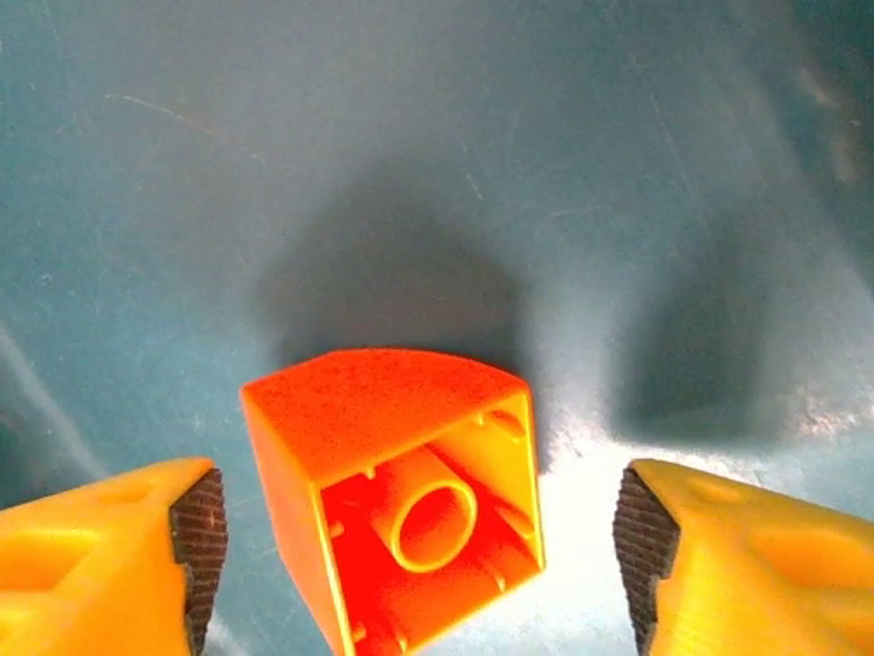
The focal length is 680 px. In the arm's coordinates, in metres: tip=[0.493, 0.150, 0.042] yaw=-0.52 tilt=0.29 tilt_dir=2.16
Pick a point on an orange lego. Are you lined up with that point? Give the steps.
Orange lego: at (397, 461)
Where the gripper would land: (420, 489)
Gap right in the image ~ -0.002 m
Gap up in the image ~ 0.007 m
Image right, in the arm's axes = (cos(yaw), sin(yaw)) = (cos(-0.52), sin(-0.52)) = (0.868, -0.497)
Image up, in the arm's axes = (-sin(yaw), cos(yaw)) = (0.497, 0.868)
Move = gap right * image right + gap up * image up = -0.002 * (0.868, -0.497) + 0.007 * (0.497, 0.868) = (0.002, 0.007) m
Target = tip + move = (0.493, 0.150) + (0.002, 0.007) = (0.495, 0.157) m
Length of the move = sqrt(0.002**2 + 0.007**2) = 0.007 m
Lined up (within 0.02 m)? 0.007 < 0.02, so yes
